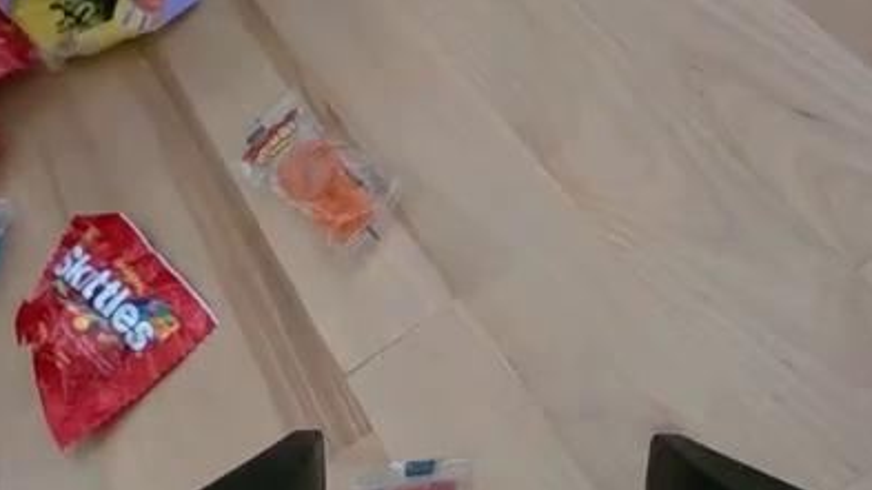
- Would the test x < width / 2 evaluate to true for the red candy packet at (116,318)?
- yes
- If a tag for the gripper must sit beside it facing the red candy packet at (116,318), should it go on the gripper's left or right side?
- left
